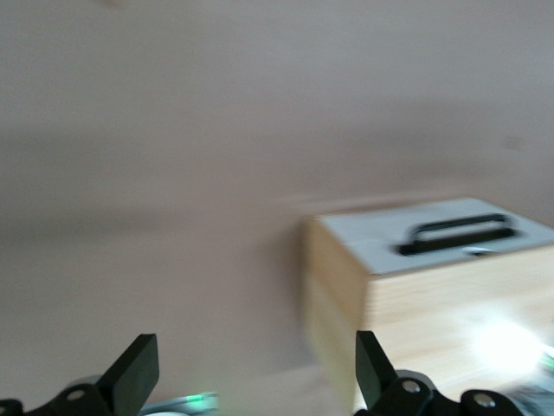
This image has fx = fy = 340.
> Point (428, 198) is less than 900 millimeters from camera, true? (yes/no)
yes
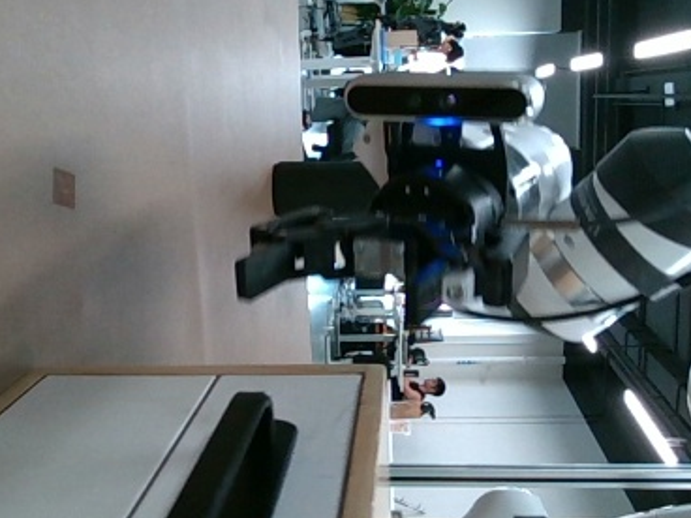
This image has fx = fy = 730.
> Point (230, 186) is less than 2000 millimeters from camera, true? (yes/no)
yes
